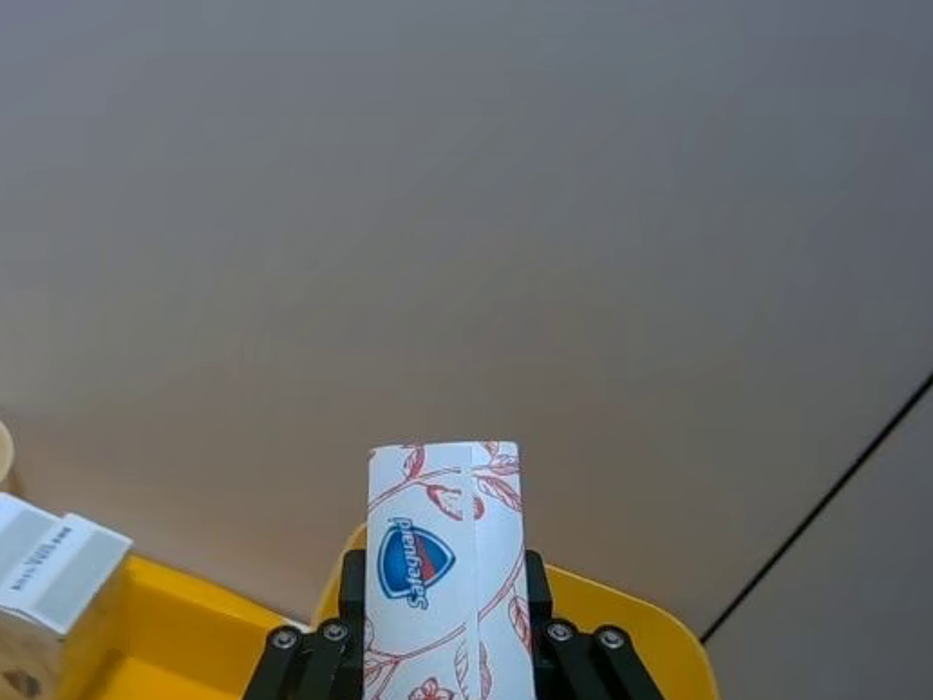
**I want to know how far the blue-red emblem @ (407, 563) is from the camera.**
The estimated depth of the blue-red emblem @ (407, 563) from the camera is 150mm.

